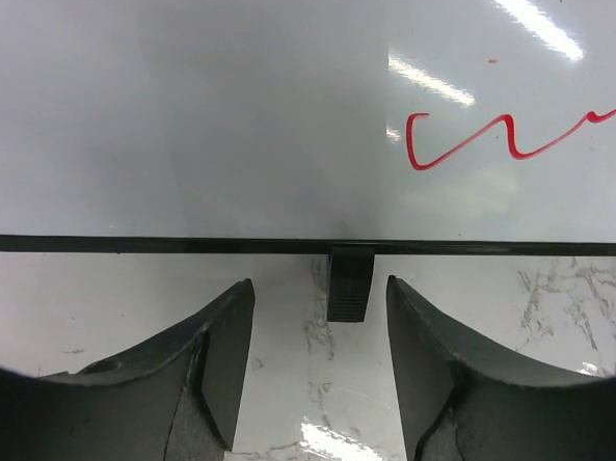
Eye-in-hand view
Let me know the depth of the board @ (244, 111).
0.147 m.
Let me know the depth of point (98, 118).
0.142 m.
Let me know the depth of point (450, 333).
0.090 m.
Let me know the depth of point (75, 177).
0.145 m.
Let me know the depth of point (373, 77).
0.148 m.
